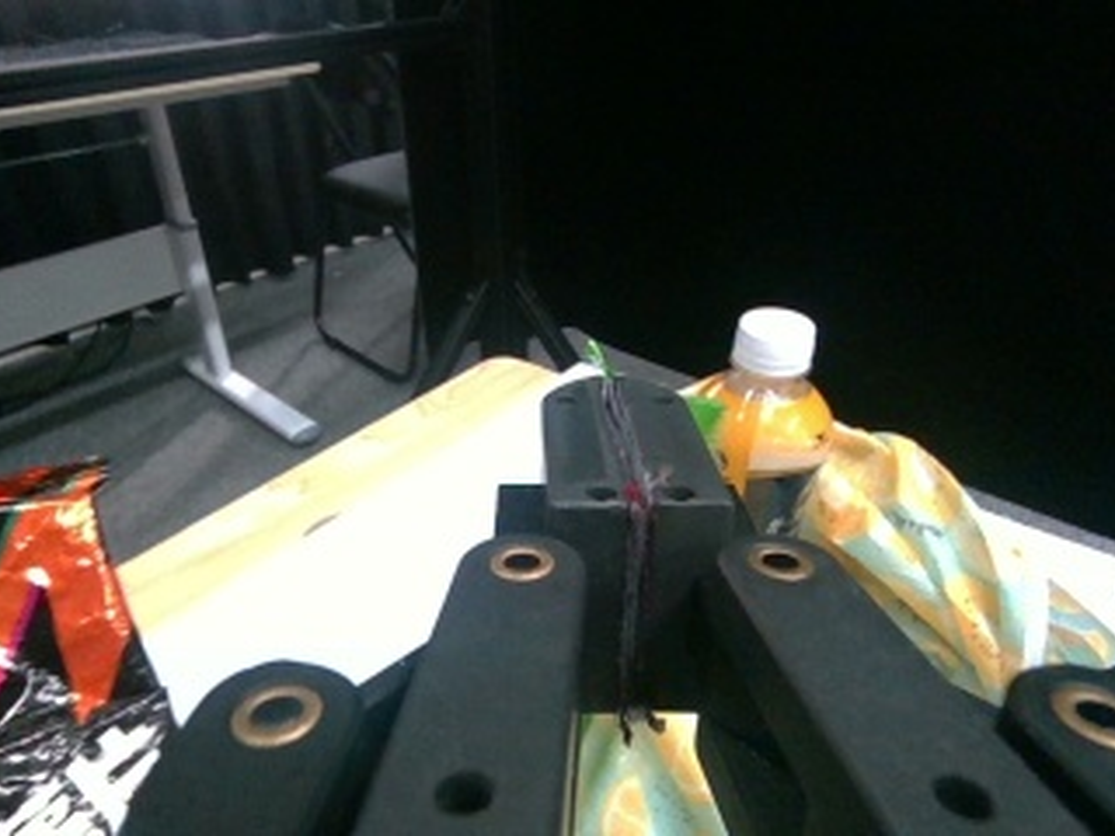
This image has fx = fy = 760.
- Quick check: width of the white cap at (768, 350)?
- 3.0 cm
